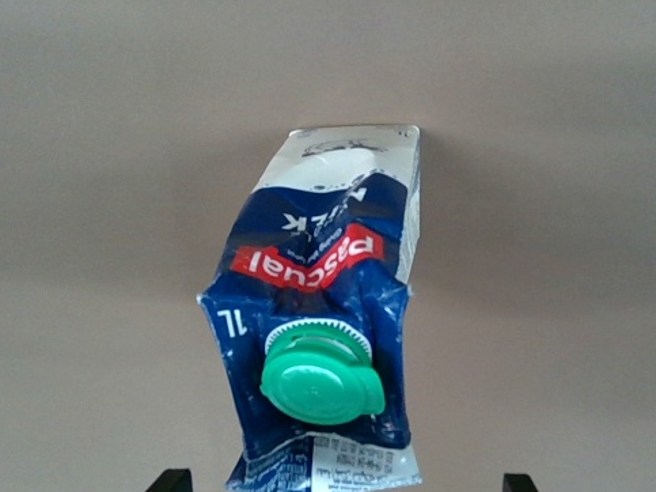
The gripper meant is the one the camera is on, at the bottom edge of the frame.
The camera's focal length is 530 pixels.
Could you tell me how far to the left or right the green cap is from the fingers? Left: 0.7 cm.
